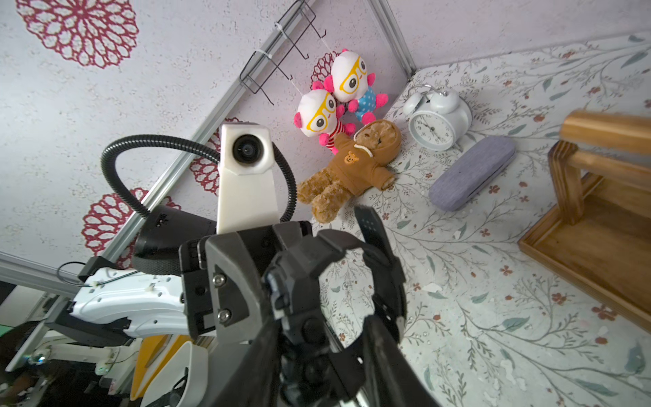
Is the white alarm clock seen at (439, 115) more than 70 mm wide from edge to edge? (Y/N)
Y
To be horizontally centred in the wrist-camera photo, does the white alarm clock seen at (439, 115) need to move right or left?
left
Please say which way the grey pouch seen at (489, 156) must be moved horizontally for it to be centred in this photo.
left
